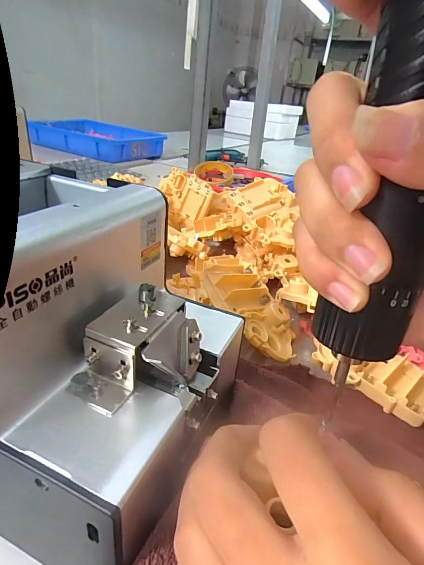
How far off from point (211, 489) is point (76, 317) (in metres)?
0.098

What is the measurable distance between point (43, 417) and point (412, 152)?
0.486ft

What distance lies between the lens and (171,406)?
0.474ft

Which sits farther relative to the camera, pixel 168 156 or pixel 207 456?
pixel 168 156

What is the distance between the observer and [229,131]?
7.286 ft

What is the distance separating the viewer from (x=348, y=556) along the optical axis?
8.2 centimetres

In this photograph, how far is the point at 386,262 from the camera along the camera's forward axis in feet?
0.333

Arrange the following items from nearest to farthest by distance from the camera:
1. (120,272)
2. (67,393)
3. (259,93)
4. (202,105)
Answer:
1. (67,393)
2. (120,272)
3. (202,105)
4. (259,93)

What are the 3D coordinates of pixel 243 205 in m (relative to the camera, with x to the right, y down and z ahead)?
(0.036, -0.086, 0.391)

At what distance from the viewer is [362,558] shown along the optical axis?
0.266 ft

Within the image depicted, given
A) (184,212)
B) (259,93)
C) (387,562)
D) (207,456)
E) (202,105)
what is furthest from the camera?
(259,93)

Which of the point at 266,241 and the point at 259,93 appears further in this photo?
the point at 259,93

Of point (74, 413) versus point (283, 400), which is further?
point (283, 400)

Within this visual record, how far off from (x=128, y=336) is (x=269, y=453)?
0.238ft

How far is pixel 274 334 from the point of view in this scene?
30.0 cm

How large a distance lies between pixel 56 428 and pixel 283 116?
227.0cm

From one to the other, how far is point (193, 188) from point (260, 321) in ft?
0.870

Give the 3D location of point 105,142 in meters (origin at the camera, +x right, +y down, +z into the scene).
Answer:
(-0.289, -0.379, 0.947)

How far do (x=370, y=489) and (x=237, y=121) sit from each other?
2.345 m

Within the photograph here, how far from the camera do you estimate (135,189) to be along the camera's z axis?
0.193 m

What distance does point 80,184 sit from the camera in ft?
0.685

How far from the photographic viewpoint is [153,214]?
0.607 feet

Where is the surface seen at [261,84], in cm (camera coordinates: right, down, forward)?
(16.3, -65.1, 115.0)
